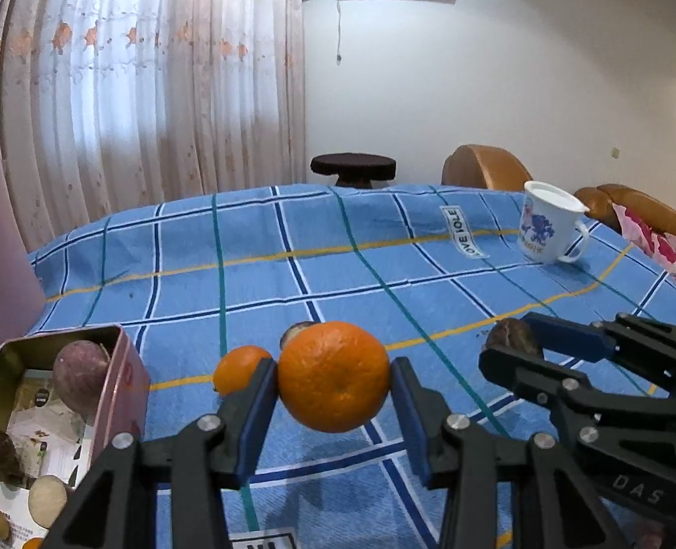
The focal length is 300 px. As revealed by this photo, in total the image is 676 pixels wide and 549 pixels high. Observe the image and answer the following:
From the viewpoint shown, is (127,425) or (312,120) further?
(312,120)

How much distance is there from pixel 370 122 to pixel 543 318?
97.86 inches

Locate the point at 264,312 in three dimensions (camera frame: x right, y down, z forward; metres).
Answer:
(-0.064, 0.033, 0.255)

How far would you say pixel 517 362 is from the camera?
10.8cm

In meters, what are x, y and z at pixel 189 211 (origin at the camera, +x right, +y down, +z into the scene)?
(-0.183, -0.080, 0.334)

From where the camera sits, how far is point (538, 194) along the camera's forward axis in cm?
33.9

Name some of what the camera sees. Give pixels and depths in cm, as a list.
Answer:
- smaller orange (237, 375): 16.4 cm
- blue checked tablecloth (322, 267): 31.9 cm
- open pink tin (118, 385): 13.1 cm

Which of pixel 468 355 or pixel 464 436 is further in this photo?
pixel 468 355

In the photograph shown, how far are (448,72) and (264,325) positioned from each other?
100.13 inches

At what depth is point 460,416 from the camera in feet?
0.249

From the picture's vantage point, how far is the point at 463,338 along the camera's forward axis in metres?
0.227

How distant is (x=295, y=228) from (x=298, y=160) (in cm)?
215.5

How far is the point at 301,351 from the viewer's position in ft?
0.356

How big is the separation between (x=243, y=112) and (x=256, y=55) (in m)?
0.456

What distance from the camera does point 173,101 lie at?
1.019 meters

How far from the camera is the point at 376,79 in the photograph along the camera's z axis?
81.45 inches

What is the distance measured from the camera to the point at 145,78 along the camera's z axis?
0.830m

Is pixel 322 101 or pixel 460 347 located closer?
pixel 460 347
